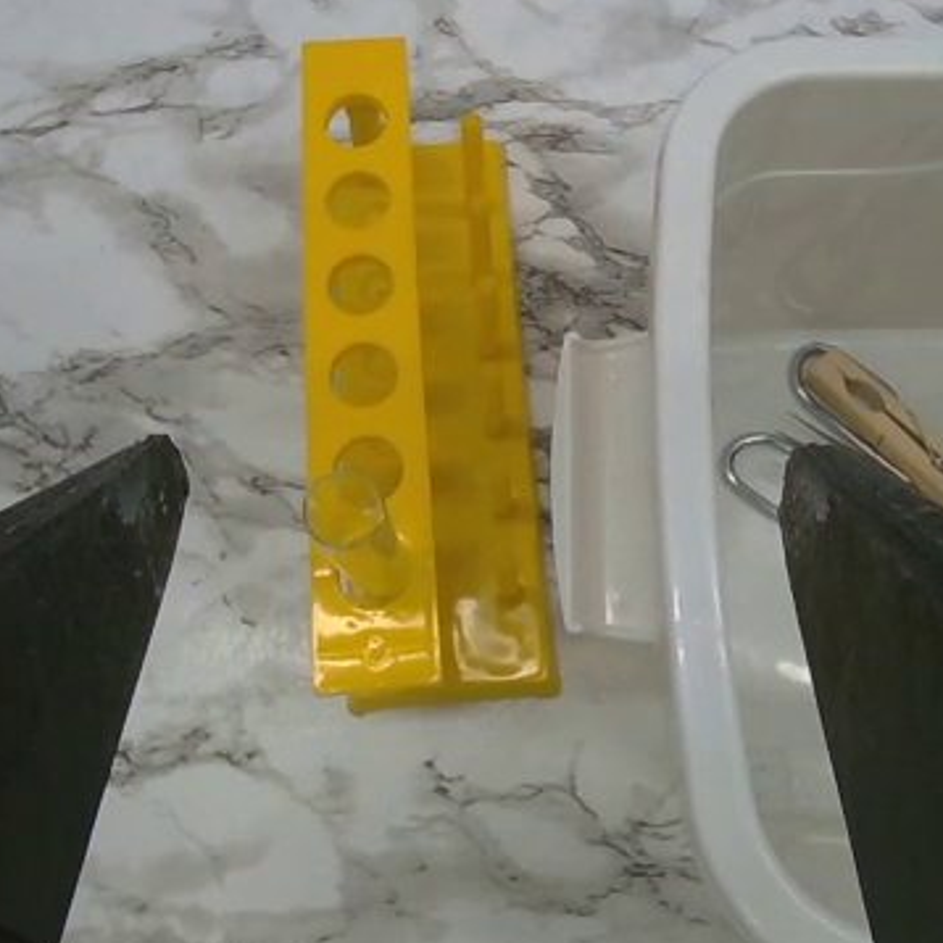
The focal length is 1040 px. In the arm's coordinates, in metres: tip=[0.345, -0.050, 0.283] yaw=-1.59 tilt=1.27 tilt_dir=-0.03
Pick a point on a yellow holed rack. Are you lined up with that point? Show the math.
Yellow holed rack: pixel (430, 593)
Where the gripper would land if lowered vertically: (486, 656)
Error right in the image ≈ -0.017 m
Error up in the image ≈ 0.011 m
Image right, in the arm's axes = (cos(yaw), sin(yaw)) = (cos(-1.59), sin(-1.59)) = (-0.019, -1.000)
Image up, in the arm's axes = (-sin(yaw), cos(yaw)) = (1.000, -0.019)
Move = error right * image right + error up * image up = -0.017 * (-0.019, -1.000) + 0.011 * (1.000, -0.019) = (0.011, 0.017) m
New position = tip + move = (0.345, -0.050) + (0.011, 0.017) = (0.356, -0.033) m
Distance to move = sqrt(0.011^2 + 0.017^2) = 0.02025 m
Lined up (within 0.02 m)? 0.02025 >= 0.02, so no
